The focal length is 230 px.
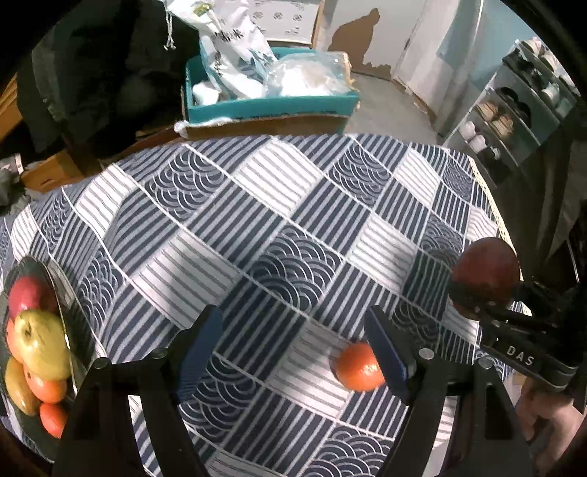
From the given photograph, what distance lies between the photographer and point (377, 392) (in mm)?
173

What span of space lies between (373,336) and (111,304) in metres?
0.205

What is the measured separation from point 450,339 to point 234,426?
252 millimetres

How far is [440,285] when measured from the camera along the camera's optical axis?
0.772 feet

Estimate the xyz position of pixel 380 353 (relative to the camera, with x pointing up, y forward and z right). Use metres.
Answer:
(-0.047, 0.086, 0.039)

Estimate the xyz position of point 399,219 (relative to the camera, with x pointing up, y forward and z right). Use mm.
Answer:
(35, 263, 137)

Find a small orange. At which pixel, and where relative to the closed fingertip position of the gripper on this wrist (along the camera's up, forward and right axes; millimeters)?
(354,367), offset (-60, 24, 50)

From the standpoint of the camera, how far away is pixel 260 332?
18.6 cm

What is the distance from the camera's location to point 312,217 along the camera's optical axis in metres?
0.241

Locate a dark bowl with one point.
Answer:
(31, 427)

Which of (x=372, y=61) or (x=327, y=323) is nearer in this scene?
(x=327, y=323)

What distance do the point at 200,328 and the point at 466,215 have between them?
388mm

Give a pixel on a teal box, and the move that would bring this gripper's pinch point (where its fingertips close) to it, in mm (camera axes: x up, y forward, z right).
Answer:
(271, 105), offset (293, 219, -37)

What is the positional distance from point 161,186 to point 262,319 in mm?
171

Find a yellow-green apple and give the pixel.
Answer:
[40, 343]

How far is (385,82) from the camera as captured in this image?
127.8 centimetres

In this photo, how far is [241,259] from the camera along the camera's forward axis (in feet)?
0.680

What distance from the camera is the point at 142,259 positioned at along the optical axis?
173mm

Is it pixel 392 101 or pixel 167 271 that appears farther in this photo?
pixel 392 101

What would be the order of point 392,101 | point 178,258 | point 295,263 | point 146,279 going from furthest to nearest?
1. point 392,101
2. point 295,263
3. point 178,258
4. point 146,279

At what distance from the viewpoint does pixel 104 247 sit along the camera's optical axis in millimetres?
169
